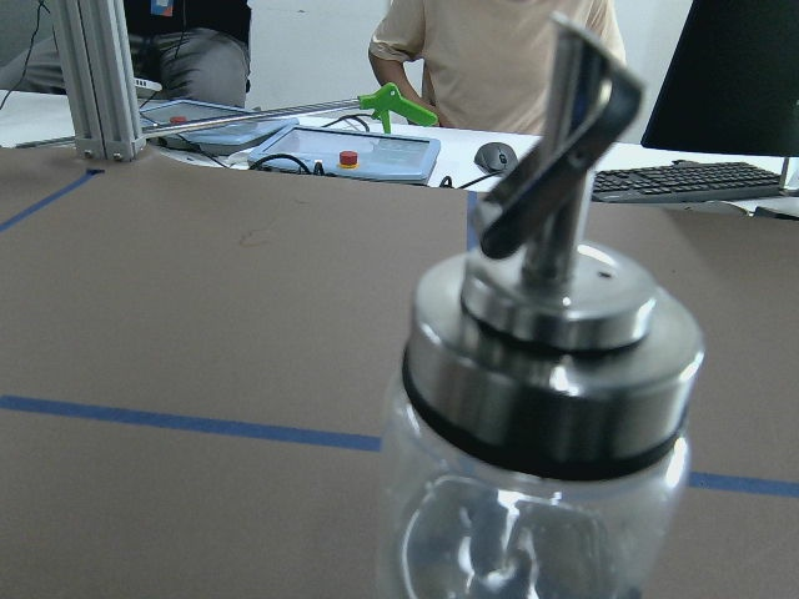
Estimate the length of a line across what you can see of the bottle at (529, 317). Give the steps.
Actual size ≈ 4.9 cm
Edge pixels: (413, 303), (701, 339)
Apparent size = √((701 − 413)² + (339 − 303)²) = 290 px
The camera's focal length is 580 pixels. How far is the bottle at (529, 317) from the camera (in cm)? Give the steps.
Distance from the camera = focal length × actual size / apparent size = 580 × 4.9 / 290 = 9.8 cm
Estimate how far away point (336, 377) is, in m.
0.34
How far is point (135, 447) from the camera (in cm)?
28.6
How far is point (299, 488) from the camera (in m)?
0.27
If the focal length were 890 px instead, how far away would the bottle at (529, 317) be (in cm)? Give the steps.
Distance from the camera = focal length × actual size / apparent size = 890 × 4.9 / 290 = 15.0 cm
